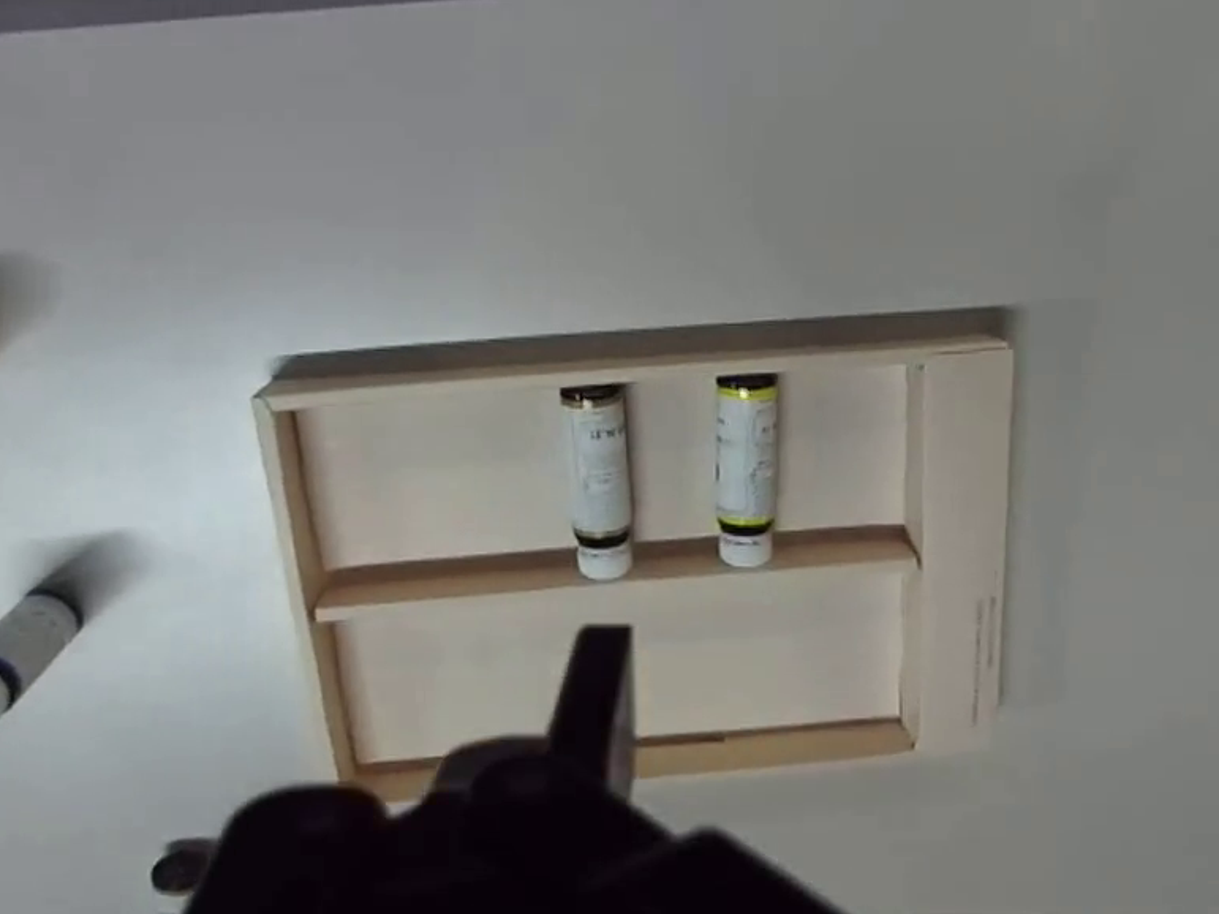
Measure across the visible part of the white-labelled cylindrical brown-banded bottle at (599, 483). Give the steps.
Physical size ~ 8.1 cm
Endpoints: (591, 387), (609, 580)
Size in the image = sqrt((609 - 591)**2 + (580 - 387)**2) = 194 px
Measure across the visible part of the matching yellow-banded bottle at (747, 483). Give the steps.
Physical size ~ 8.0 cm
Endpoints: (747, 375), (747, 568)
Size in the image = 568 - 375 = 193 px
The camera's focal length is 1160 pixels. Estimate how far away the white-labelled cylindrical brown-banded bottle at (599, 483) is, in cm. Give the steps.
Distance from the camera = focal length * physical size / size in the image = 1160 * 8.1 / 194 = 48.4 cm
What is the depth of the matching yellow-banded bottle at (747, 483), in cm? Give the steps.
Distance from the camera = focal length * physical size / size in the image = 1160 * 8.0 / 193 = 48.1 cm
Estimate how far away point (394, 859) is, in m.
0.110
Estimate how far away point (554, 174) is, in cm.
43.2
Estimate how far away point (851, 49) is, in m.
0.432
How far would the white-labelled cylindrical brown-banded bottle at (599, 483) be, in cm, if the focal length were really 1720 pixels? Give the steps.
Distance from the camera = focal length * physical size / size in the image = 1720 * 8.1 / 194 = 71.8 cm
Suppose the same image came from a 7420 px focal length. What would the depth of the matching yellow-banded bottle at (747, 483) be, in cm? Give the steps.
Distance from the camera = focal length * physical size / size in the image = 7420 * 8.0 / 193 = 307.6 cm
